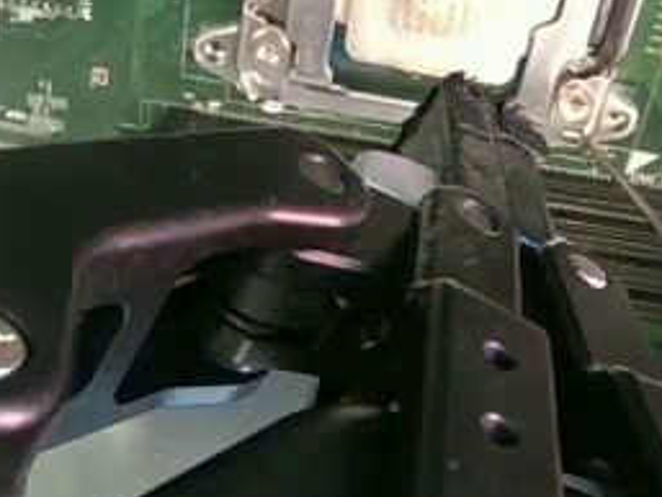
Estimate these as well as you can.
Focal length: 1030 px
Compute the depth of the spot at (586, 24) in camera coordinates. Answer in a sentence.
The spot at (586, 24) has a depth from the camera of 21.4 cm.
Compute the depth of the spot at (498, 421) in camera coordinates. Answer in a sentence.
The spot at (498, 421) has a depth from the camera of 8.3 cm.
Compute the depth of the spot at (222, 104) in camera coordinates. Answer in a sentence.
The spot at (222, 104) has a depth from the camera of 23.8 cm.
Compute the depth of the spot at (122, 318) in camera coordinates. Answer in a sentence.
The spot at (122, 318) has a depth from the camera of 9.4 cm.
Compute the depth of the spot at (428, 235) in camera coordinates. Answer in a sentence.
The spot at (428, 235) has a depth from the camera of 11.3 cm.
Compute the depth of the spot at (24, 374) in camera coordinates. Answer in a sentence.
The spot at (24, 374) has a depth from the camera of 7.1 cm.
